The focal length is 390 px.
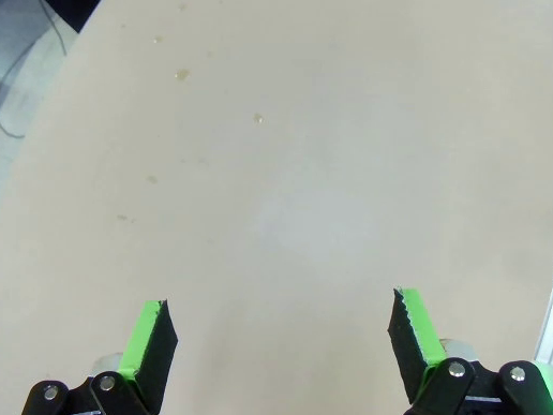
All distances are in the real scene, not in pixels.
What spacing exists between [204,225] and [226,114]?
0.112m

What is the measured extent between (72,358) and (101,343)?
42 mm

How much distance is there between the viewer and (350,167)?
359 mm

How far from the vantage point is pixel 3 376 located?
1.118 feet

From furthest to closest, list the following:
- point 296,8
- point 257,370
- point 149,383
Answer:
point 296,8 → point 257,370 → point 149,383

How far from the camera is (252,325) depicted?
33.8cm

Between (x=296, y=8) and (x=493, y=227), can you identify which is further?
(x=296, y=8)

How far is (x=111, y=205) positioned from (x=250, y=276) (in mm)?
157

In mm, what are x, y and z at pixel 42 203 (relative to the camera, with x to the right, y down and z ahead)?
(-257, -4, 373)

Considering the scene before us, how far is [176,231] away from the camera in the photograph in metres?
0.358

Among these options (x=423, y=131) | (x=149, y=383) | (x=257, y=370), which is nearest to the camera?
(x=149, y=383)

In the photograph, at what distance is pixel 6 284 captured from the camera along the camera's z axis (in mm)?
360

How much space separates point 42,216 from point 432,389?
1.348 ft

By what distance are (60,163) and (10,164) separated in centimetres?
132.5

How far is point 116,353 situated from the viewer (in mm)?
340

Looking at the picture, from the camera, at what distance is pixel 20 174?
0.382m

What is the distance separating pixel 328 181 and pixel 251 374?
19.1cm

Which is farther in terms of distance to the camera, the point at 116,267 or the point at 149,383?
the point at 116,267

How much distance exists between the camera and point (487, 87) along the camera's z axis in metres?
0.366

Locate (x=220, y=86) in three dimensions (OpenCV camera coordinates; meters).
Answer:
(-0.058, -0.124, 0.383)

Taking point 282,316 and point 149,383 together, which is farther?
point 282,316

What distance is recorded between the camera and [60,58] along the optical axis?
4.734ft

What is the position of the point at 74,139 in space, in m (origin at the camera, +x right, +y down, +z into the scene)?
(-0.222, -0.074, 0.384)
